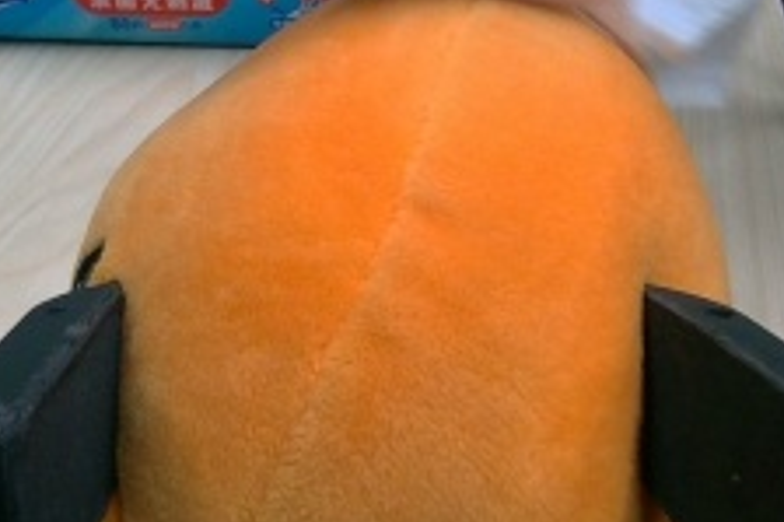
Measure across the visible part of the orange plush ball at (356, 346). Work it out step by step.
True span ≈ 5.9 cm
Endpoints: (127, 335), (637, 360)
Span in pixels = √((637 - 127)² + (360 - 335)²) = 511 px
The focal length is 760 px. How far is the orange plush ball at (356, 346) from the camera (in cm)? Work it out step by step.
Depth = focal length × true span / span in pixels = 760 × 5.9 / 511 = 8.8 cm
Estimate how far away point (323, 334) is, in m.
0.08
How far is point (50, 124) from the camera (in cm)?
27.7
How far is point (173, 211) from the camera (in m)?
0.09
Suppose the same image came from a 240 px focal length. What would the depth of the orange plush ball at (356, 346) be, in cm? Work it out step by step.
Depth = focal length × true span / span in pixels = 240 × 5.9 / 511 = 2.8 cm
